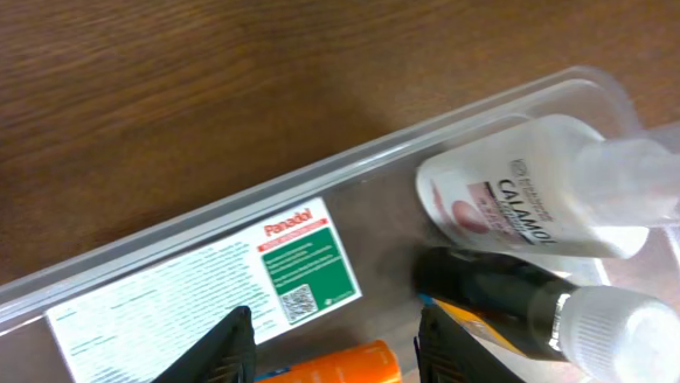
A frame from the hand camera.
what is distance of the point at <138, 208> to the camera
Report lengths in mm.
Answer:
186 millimetres
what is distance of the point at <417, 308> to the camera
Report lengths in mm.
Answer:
218 millimetres
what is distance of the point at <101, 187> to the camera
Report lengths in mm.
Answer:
182 millimetres
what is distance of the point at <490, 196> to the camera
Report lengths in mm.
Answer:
162 millimetres
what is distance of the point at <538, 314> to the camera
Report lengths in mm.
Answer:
137 millimetres
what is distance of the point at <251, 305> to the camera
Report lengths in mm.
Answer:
163 millimetres
